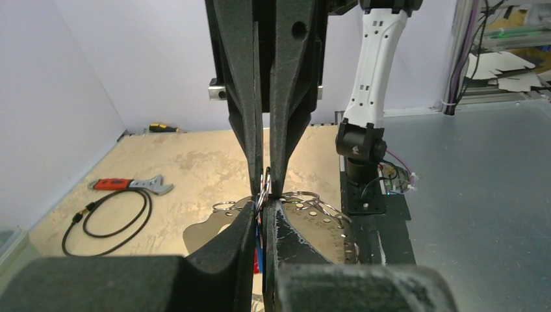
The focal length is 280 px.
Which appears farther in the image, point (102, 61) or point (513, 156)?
point (102, 61)

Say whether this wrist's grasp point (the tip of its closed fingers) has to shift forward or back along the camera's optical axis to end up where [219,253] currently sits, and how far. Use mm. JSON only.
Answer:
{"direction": "back", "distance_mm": 70}

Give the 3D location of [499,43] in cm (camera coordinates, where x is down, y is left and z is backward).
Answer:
(-42.2, -81.1, -101.7)

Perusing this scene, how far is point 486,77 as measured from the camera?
83.0 centimetres

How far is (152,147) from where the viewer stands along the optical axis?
86.1 centimetres

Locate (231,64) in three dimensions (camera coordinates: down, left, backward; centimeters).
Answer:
(-4.6, 2.4, -13.7)

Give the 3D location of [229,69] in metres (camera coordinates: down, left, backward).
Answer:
(-0.045, 0.025, -0.140)

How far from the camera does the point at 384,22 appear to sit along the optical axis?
443mm

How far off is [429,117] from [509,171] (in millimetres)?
241

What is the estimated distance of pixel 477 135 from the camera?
2.165 ft

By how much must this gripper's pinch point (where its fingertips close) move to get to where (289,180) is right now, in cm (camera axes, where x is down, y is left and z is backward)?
(2.6, -3.0, -50.0)

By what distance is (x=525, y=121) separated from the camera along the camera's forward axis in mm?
674

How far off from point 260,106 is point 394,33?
0.408 metres

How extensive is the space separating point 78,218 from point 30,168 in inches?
7.34

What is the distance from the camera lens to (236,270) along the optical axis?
0.066 m

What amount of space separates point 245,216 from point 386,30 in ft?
1.461

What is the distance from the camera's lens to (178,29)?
74.8cm

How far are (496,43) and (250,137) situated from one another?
1274 millimetres

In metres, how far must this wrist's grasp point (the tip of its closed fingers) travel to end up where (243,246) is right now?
0.062

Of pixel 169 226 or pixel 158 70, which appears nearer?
pixel 169 226

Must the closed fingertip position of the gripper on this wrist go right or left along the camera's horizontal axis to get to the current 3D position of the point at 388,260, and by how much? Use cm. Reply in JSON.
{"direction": "right", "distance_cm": 18.4}

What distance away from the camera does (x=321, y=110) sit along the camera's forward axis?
839 mm

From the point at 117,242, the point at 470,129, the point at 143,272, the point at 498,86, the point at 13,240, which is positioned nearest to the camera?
the point at 143,272

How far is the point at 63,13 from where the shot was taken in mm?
768

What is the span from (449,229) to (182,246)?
19.34 inches

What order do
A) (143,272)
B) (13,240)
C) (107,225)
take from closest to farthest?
(143,272)
(13,240)
(107,225)
